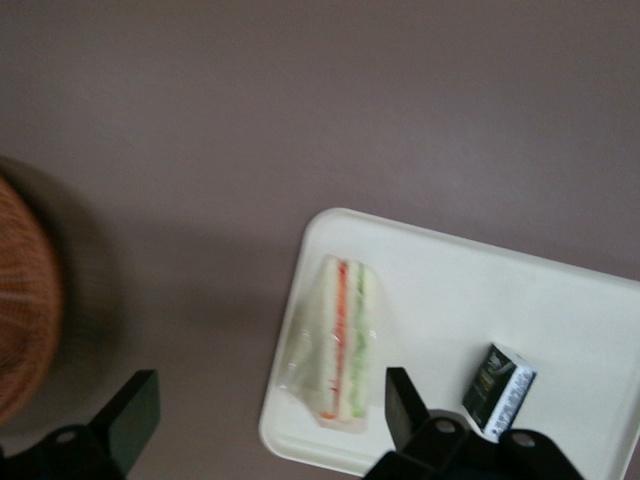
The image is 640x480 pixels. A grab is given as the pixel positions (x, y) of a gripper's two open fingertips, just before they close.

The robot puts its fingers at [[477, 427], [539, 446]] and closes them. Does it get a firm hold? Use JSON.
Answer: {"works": false, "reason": "misses"}

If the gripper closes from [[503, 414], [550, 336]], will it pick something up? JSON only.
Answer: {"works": false, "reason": "slips"}

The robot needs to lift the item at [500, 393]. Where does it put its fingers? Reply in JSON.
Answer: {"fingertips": [[469, 360], [529, 401]]}

